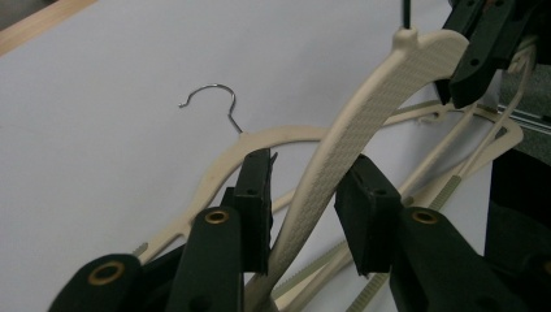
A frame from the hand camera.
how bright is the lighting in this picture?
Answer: it's fairly dim, with the white surface looking greyish.
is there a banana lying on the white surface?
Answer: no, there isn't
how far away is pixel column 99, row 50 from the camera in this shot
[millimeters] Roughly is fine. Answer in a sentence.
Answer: That's 320 millimetres.
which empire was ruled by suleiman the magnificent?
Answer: suleiman the magnificent ruled the ottoman empire.
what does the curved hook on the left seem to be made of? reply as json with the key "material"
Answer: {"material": "metal"}
